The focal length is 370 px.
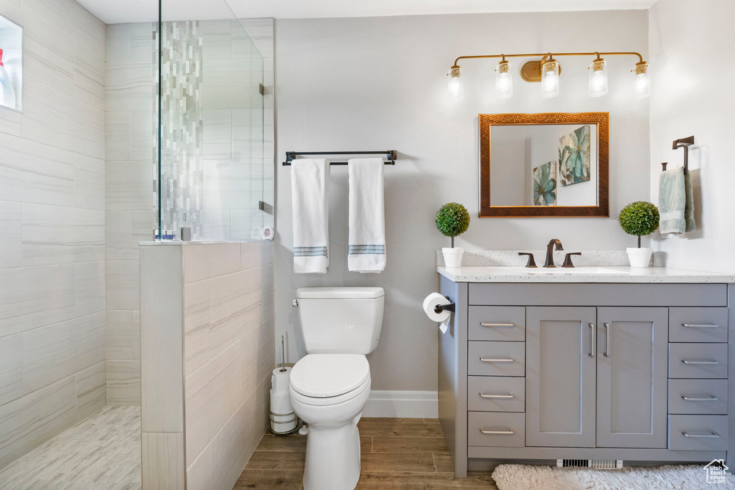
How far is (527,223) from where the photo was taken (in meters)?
2.10

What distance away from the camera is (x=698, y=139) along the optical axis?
1.77 metres

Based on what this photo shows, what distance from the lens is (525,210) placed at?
2084 millimetres

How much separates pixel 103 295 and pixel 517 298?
220cm

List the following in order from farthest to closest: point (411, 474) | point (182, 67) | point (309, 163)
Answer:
point (309, 163), point (411, 474), point (182, 67)

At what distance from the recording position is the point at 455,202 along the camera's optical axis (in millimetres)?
2113

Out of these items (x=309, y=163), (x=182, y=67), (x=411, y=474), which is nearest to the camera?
(x=182, y=67)

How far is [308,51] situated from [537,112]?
1356 millimetres

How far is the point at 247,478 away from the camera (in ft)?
5.22

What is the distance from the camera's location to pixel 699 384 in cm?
155

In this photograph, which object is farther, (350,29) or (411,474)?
(350,29)

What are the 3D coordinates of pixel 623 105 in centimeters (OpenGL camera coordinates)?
(144, 78, -208)

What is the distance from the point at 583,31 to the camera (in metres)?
2.08

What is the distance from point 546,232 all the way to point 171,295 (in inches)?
74.5

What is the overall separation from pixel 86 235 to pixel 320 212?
4.17 feet

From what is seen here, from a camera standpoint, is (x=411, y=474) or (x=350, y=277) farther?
(x=350, y=277)

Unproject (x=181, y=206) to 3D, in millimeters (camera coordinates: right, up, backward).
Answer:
(-656, 137, -1309)

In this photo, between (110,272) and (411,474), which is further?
(110,272)

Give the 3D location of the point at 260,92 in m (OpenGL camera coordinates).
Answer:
(-0.60, 0.85, -2.08)

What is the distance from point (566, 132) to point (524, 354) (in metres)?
1.29

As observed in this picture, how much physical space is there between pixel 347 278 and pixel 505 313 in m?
0.91

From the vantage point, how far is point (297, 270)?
1965 millimetres

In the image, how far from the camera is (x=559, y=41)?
2.08 meters
